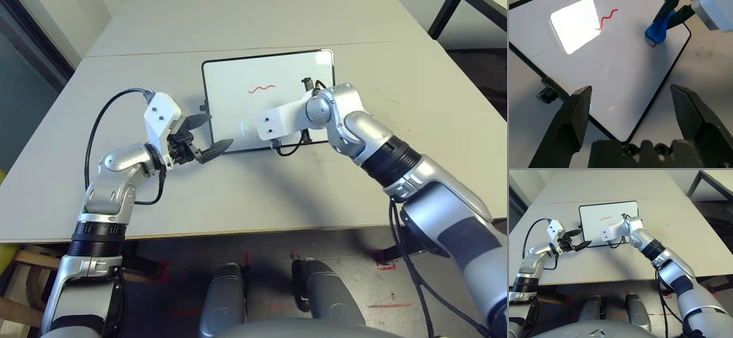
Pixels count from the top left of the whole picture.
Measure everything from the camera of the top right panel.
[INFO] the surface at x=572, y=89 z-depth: 3.2 in.
